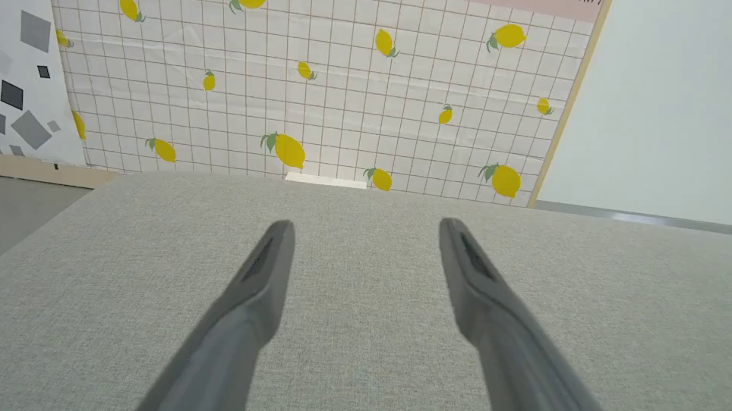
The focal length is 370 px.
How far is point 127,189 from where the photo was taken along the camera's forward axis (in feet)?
1.426

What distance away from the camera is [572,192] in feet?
4.027

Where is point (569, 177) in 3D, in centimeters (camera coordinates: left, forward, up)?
(-64.9, 120.1, 9.2)

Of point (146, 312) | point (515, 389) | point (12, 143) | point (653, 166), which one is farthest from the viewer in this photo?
point (653, 166)

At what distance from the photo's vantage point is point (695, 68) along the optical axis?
40.93 inches

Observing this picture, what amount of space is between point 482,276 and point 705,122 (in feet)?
4.767

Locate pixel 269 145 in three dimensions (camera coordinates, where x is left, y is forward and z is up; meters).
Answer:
(0.254, 0.970, 0.160)

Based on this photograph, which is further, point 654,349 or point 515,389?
point 654,349

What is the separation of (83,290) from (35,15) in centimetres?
92.0

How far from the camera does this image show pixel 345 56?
86.3cm

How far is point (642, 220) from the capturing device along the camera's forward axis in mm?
1258

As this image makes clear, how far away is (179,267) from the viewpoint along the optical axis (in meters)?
0.312

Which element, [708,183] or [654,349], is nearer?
[654,349]

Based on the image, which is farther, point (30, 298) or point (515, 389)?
point (30, 298)

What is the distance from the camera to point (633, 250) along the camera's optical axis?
0.432m

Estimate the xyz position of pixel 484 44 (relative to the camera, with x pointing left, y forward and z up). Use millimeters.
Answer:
(-269, 851, 369)

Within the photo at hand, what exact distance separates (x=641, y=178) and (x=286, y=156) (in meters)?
1.120

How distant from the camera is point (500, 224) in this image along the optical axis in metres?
0.447

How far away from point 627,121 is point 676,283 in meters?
0.930

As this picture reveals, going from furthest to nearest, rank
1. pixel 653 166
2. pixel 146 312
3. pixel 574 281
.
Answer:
pixel 653 166, pixel 574 281, pixel 146 312

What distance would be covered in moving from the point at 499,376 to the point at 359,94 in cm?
89.2

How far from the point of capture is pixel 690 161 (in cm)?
117.2

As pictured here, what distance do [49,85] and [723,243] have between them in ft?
4.588
